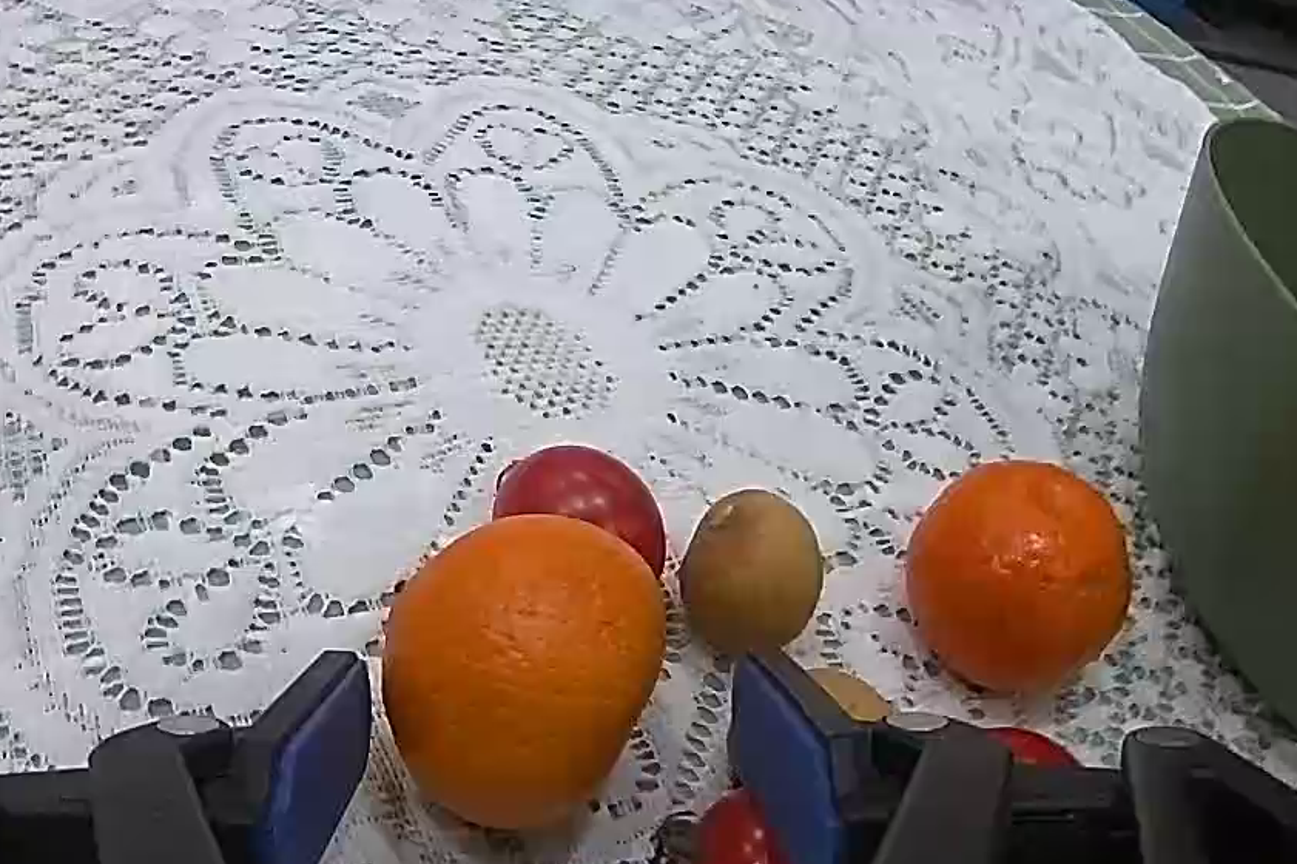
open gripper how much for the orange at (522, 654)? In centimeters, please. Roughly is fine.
roughly 3 cm
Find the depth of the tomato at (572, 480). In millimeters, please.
Roughly 188 mm from the viewpoint.
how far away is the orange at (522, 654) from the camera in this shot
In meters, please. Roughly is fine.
0.14 m, roughly.
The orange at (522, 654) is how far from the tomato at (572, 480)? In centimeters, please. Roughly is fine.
Looks like 6 cm.
